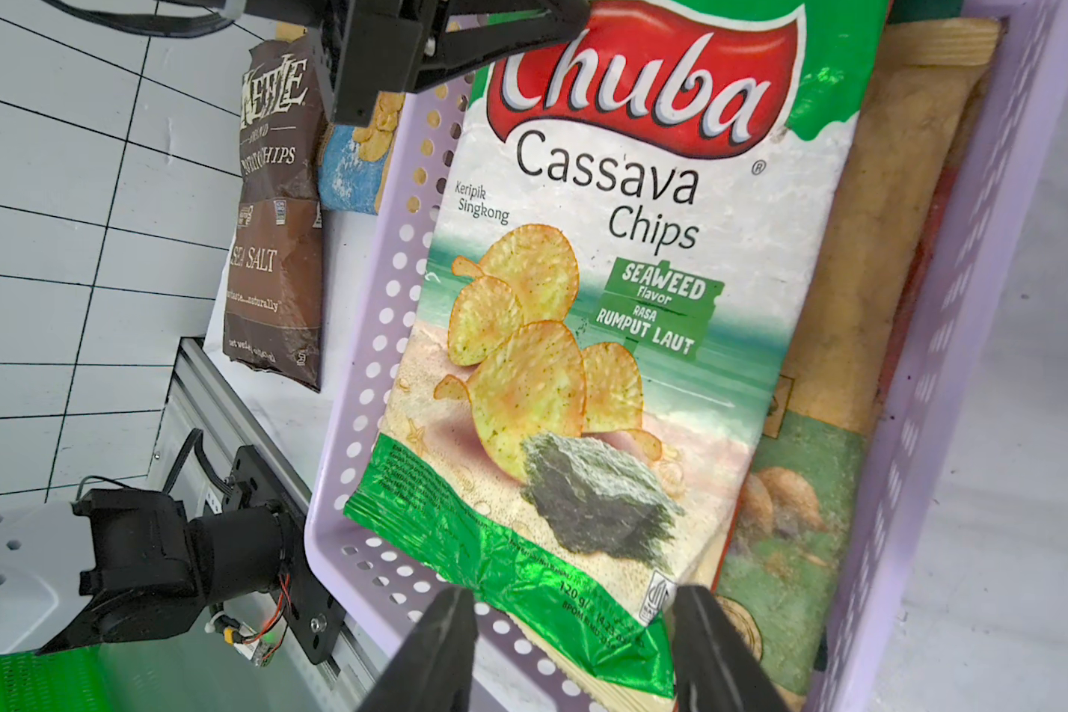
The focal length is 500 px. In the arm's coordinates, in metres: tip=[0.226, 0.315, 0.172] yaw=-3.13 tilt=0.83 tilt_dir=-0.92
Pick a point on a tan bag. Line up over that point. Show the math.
Tan bag: pixel (885, 226)
Where the gripper would land: (724, 527)
Offset right in the image ≈ 0.055 m
Offset up in the image ≈ 0.096 m
Image right, in the arm's axes = (cos(yaw), sin(yaw)) = (cos(-3.13), sin(-3.13)) = (-1.000, -0.012)
Image up, in the arm's axes = (-sin(yaw), cos(yaw)) = (0.012, -1.000)
Move = offset right × image right + offset up × image up = 0.055 × (-1.000, -0.012) + 0.096 × (0.012, -1.000) = (-0.054, -0.097) m
Target = tip + move = (0.226, 0.315) + (-0.054, -0.097) = (0.172, 0.218) m
Distance to move = √((-0.054)² + (-0.097)²) = 0.111 m
Lined up before the move (within 0.02 m)? 0.111 ≥ 0.02, so no
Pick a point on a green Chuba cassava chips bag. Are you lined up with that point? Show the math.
Green Chuba cassava chips bag: pixel (620, 251)
Where the gripper would land: (724, 527)
Offset right in the image ≈ -0.035 m
Offset up in the image ≈ 0.095 m
Image right, in the arm's axes = (cos(yaw), sin(yaw)) = (cos(-3.13), sin(-3.13)) = (-1.000, -0.012)
Image up, in the arm's axes = (-sin(yaw), cos(yaw)) = (0.012, -1.000)
Move = offset right × image right + offset up × image up = -0.035 × (-1.000, -0.012) + 0.095 × (0.012, -1.000) = (0.036, -0.095) m
Target = tip + move = (0.226, 0.315) + (0.036, -0.095) = (0.262, 0.220) m
Distance to move = √(0.036² + (-0.095)²) = 0.102 m
Lined up (within 0.02 m)? 0.102 ≥ 0.02, so no
